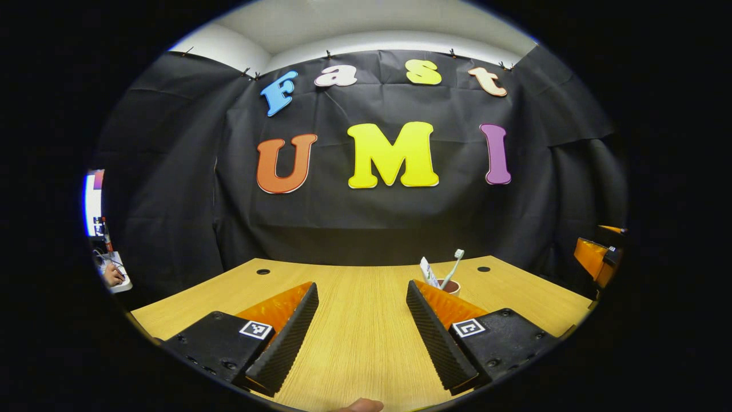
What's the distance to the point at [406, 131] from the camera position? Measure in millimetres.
615 mm from the camera.
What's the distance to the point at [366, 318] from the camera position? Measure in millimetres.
324 mm from the camera.
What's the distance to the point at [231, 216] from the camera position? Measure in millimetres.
686 mm from the camera.
